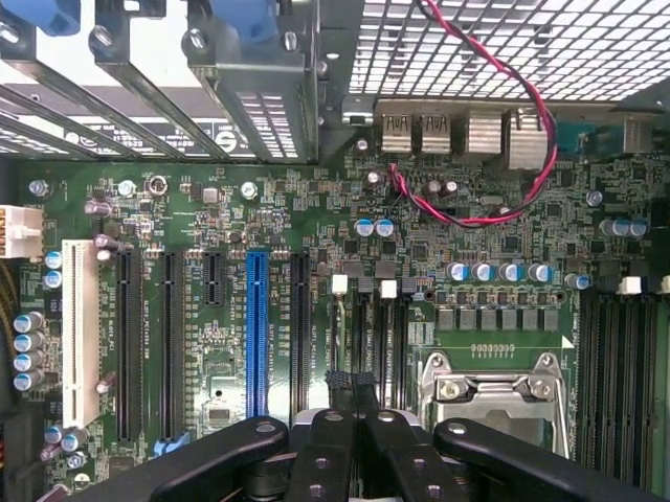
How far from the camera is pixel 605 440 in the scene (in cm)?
20.5

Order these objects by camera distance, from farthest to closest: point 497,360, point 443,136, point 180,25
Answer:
point 497,360
point 443,136
point 180,25

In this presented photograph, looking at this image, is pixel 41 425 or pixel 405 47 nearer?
pixel 405 47

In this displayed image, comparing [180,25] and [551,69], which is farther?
[551,69]

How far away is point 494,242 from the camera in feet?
0.667

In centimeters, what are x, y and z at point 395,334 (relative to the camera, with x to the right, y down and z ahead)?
(3.0, 3.8, 20.1)

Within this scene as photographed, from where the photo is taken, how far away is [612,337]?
0.668 ft

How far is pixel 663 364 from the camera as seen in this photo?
0.679ft

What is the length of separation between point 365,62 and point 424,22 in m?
0.028

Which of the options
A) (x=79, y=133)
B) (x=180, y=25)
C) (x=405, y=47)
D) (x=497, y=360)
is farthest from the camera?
(x=497, y=360)

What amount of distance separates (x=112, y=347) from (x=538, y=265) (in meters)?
0.210

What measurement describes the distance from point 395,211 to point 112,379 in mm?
157

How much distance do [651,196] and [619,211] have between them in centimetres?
1.9

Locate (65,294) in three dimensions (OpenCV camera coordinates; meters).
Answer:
(-0.121, 0.017, 0.184)

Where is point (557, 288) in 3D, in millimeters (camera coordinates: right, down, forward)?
(112, 16, 205)

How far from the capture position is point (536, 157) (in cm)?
17.3

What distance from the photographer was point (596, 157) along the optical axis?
7.83 inches

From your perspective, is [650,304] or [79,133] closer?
[79,133]

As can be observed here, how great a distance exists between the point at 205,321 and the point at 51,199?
0.309 feet

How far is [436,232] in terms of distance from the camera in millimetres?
202

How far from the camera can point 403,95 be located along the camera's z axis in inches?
6.41

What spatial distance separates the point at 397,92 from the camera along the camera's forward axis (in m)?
0.159

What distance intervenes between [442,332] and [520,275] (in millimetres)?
46
